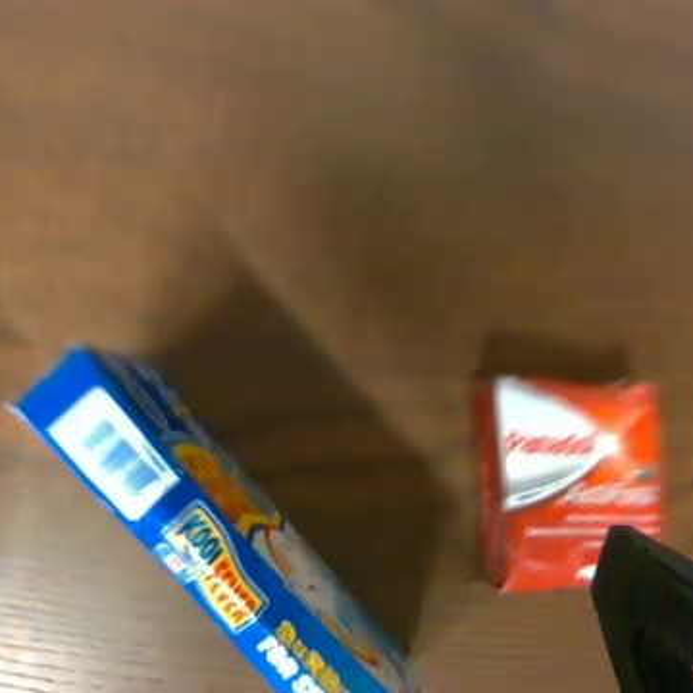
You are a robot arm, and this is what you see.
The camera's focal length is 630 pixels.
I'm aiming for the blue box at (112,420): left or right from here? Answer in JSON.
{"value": "left"}
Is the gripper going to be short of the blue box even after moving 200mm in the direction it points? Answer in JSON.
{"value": false}
